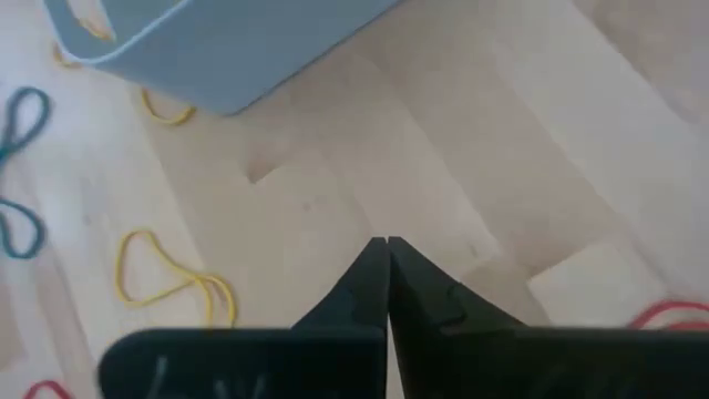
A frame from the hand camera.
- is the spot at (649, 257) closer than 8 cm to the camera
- No
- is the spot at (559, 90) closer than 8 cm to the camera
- No
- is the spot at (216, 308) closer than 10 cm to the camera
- No
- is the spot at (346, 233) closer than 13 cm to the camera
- No
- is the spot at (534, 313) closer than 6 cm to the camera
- No
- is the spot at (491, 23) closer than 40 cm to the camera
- Yes
